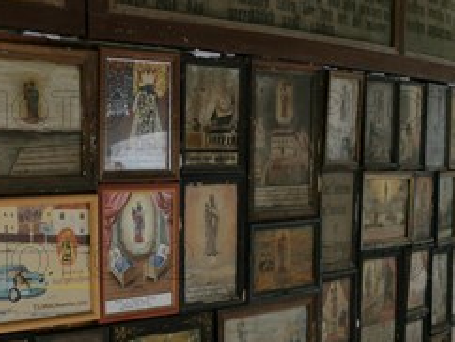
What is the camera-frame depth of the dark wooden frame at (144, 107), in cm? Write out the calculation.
Edge pixels: (139, 50), (139, 178)
True span across the view ≈ 36.7 cm
Span in the image = 178 − 50 = 128 px
Focal length ≈ 740 px
Distance = focal length × true span / span in the image = 740 × 36.7 / 128 = 212.2 cm
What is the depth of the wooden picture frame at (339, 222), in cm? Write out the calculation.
Edge pixels: (337, 171), (337, 272)
True span across the view ≈ 36.6 cm
Span in the image = 272 − 171 = 101 px
Distance = focal length × true span / span in the image = 740 × 36.6 / 101 = 268.2 cm
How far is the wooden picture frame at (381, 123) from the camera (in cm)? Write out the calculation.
Edge pixels: (381, 78), (378, 169)
True span across the view ≈ 34.7 cm
Span in the image = √((381 − 378)² + (169 − 78)²) = 91 px
Distance = focal length × true span / span in the image = 740 × 34.7 / 91 = 282.2 cm
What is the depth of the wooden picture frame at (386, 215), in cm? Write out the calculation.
Edge pixels: (388, 171), (385, 248)
True span across the view ≈ 30.0 cm
Span in the image = √((388 − 385)² + (248 − 171)²) = 77 px
Distance = focal length × true span / span in the image = 740 × 30.0 / 77 = 288.3 cm
